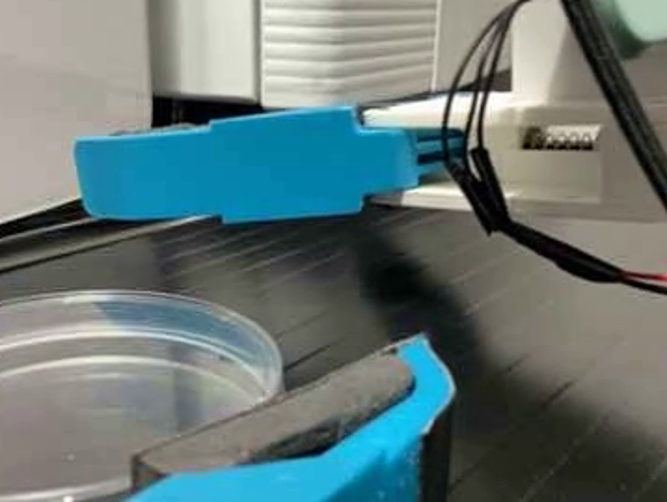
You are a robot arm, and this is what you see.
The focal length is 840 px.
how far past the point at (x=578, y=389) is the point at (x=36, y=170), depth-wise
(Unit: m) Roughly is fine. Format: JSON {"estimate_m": 0.21}
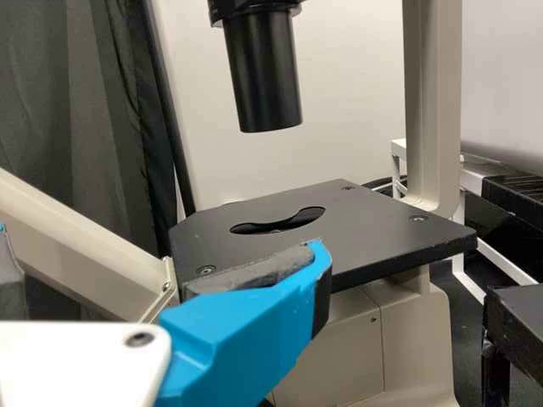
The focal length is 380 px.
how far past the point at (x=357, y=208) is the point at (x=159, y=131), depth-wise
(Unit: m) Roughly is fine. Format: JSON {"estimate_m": 0.57}
